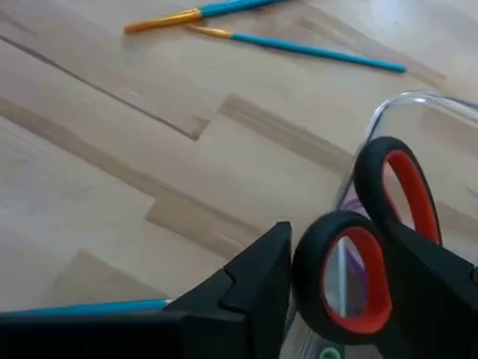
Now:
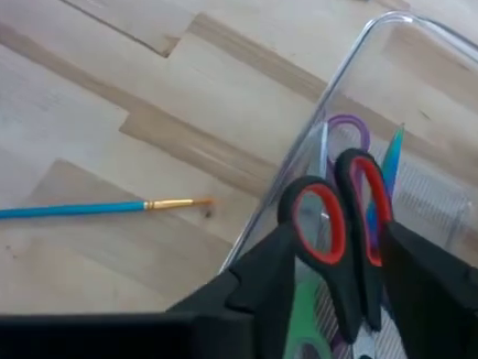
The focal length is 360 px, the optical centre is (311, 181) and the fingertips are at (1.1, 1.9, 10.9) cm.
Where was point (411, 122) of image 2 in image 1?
[456, 200]
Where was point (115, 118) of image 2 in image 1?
[141, 205]
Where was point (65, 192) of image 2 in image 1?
[84, 286]
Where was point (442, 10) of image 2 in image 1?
out of view
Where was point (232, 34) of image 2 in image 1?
[264, 114]
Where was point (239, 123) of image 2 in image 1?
[270, 206]
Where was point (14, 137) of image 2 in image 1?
[38, 226]
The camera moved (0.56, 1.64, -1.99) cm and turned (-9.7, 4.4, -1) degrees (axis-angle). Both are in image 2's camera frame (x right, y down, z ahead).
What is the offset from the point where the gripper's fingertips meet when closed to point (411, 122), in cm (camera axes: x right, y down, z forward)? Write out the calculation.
Same point in image 1: (456, 200)
Lens distortion: small
With the camera's turn undone = (456, 200) rotated by (9.7, -4.4, 1) degrees = (426, 141)
Parallax in y = 141 − 122 = 19 px
Pixels from centre = 141 − 181 = -40 px
Depth = (focal length × move down − pixels from centre × move ahead) ÷ parallax = (360 × 1.64 − (-40) × (-1.99)) ÷ 19 = (590.4 − 79.6) ÷ 19 = 510.8 ÷ 19 = 26.9 cm
Right of the camera = (x − centre x) × depth ÷ focal length = (411 − 311) × 26.9 ÷ 360 = 7.5 cm
Down from the camera = (y − centre y) × depth ÷ focal length = (122 − 181) × 26.9 ÷ 360 = -4.4 cm
Offset = (right, down, depth) − fingertips = (7.5, -4.4, 26.9) − (1.1, 1.9, 10.9) = (6.4, -6.3, 16.0) cm
Is that point where the fingertips would close? no
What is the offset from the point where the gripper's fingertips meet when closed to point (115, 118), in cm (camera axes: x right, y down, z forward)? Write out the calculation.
Same point in image 1: (141, 205)
Lens distortion: small
With the camera's turn undone = (141, 205) rotated by (9.7, -4.4, 1) degrees = (105, 140)
Parallax in y = 140 − 118 = 22 px
Pixels from centre = 140 − 181 = -41 px
Depth = (focal length × move down − pixels from centre × move ahead) ÷ parallax = (360 × 1.64 − (-41) × (-1.99)) ÷ 22 = (590.4 − 81.59) ÷ 22 = 508.81 ÷ 22 = 23.1 cm
Right of the camera = (x − centre x) × depth ÷ focal length = (115 − 311) × 23.1 ÷ 360 = -12.6 cm
Down from the camera = (y − centre y) × depth ÷ focal length = (118 − 181) × 23.1 ÷ 360 = -4.0 cm
Offset = (right, down, depth) − fingertips = (-12.6, -4.0, 23.1) − (1.1, 1.9, 10.9) = (-13.7, -5.9, 12.2) cm
Is that point where the fingertips would close? no
